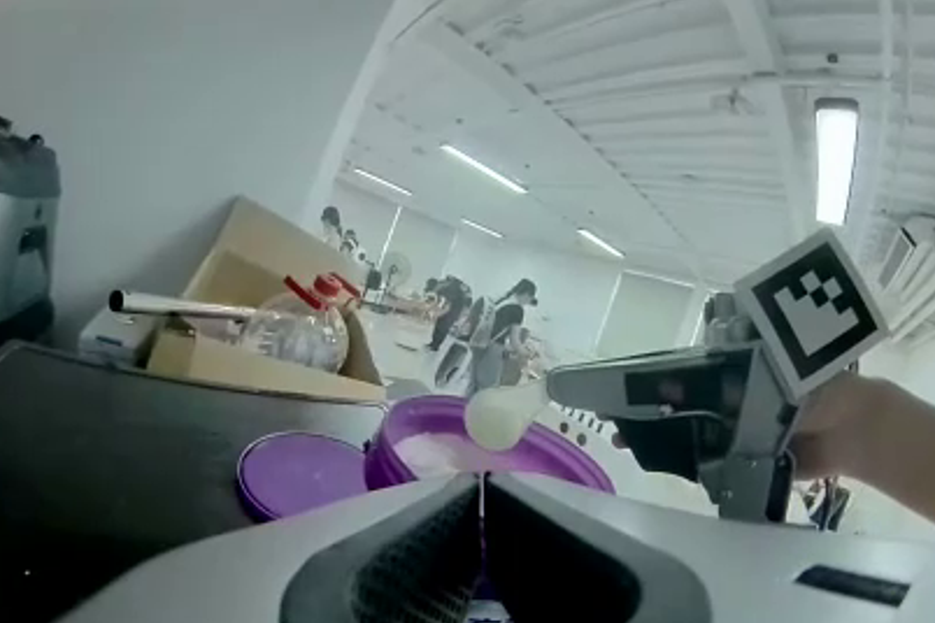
width check, the spoon vs 0.04 m: is it wider
True or false?
True.
